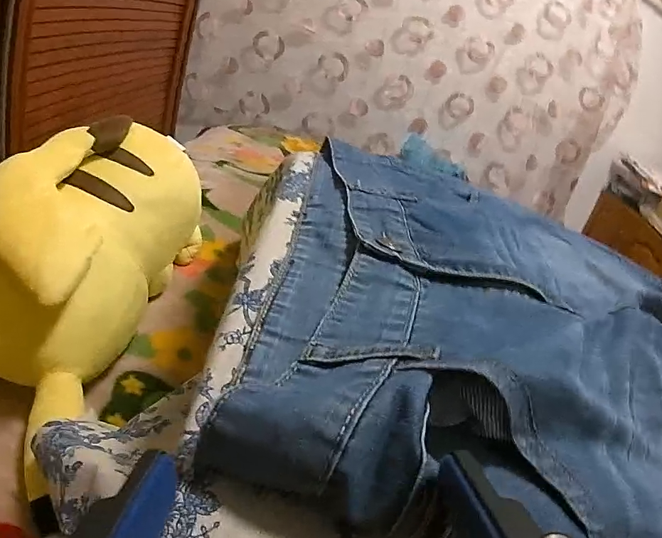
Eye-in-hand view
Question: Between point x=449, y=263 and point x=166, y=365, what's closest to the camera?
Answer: point x=449, y=263

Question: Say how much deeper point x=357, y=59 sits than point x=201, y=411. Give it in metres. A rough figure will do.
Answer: 1.79

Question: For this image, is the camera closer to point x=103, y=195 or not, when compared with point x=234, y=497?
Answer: No.

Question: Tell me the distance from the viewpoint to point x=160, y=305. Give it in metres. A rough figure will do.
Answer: 0.54

